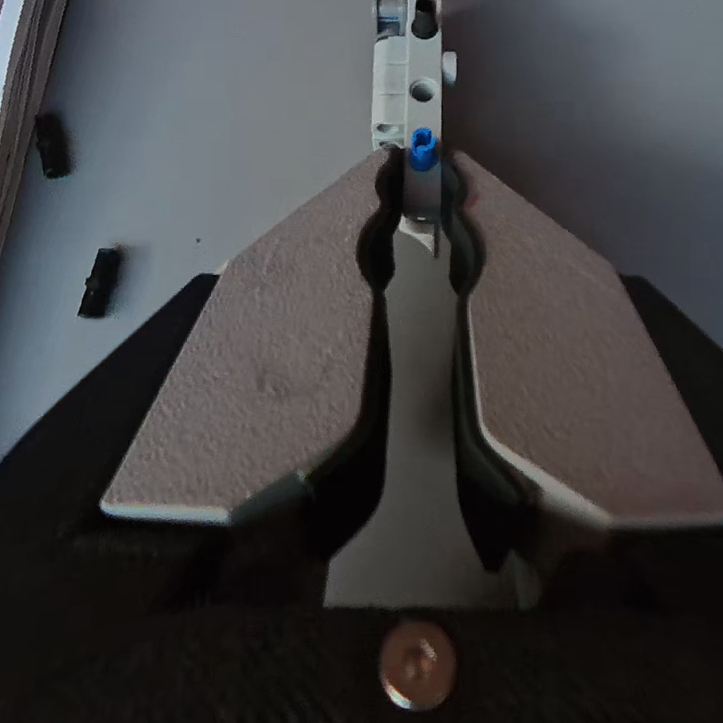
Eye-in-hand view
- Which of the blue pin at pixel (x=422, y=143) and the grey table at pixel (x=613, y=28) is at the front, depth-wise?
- the blue pin
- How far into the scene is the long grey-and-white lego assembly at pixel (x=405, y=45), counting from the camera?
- 13 cm
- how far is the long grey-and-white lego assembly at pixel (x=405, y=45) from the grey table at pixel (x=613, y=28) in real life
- 8 cm
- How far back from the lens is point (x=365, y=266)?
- 10 cm
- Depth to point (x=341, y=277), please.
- 10 cm
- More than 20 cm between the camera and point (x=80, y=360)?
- no
